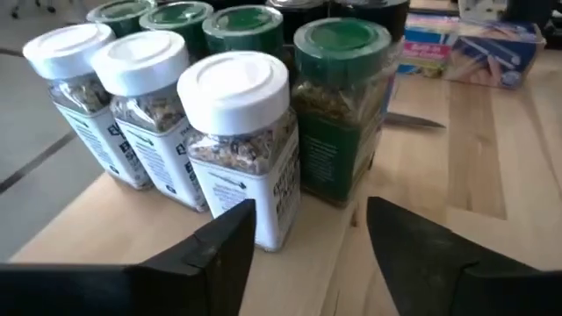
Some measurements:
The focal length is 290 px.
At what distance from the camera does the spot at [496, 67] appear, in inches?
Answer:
13.0 in
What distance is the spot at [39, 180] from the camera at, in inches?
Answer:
55.7 in
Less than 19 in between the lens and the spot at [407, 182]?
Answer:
yes
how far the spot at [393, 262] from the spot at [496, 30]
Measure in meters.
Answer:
0.371 m
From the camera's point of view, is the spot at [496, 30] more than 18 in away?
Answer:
no
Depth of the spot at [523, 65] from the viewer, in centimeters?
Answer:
31.8 cm
